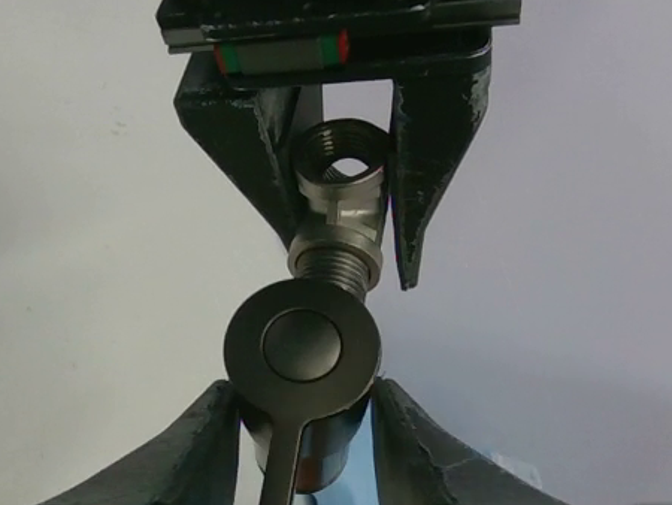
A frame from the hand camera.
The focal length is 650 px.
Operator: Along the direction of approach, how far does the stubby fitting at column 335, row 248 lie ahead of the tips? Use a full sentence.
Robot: The approach-axis offset between the TCP and the stubby fitting at column 335, row 248 is 1.6 in.
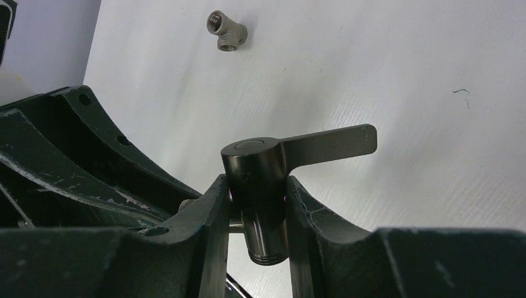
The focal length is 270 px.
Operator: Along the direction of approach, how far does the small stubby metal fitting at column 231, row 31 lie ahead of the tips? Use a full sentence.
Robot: The approach-axis offset between the TCP and the small stubby metal fitting at column 231, row 31 is 8.5 in.
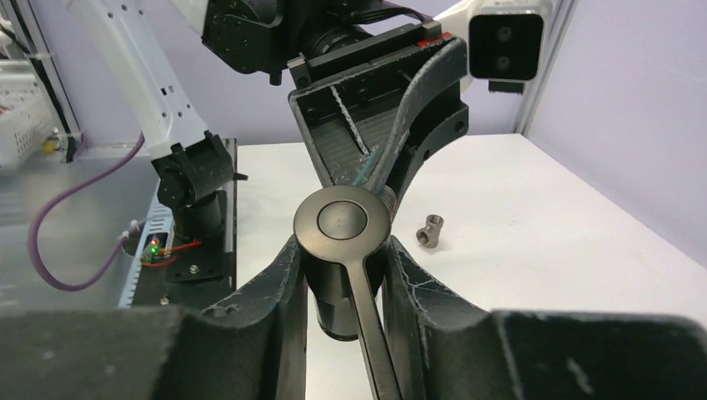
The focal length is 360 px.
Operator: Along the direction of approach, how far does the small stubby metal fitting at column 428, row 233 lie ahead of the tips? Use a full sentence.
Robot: The approach-axis offset between the TCP and the small stubby metal fitting at column 428, row 233 is 8.3 in.
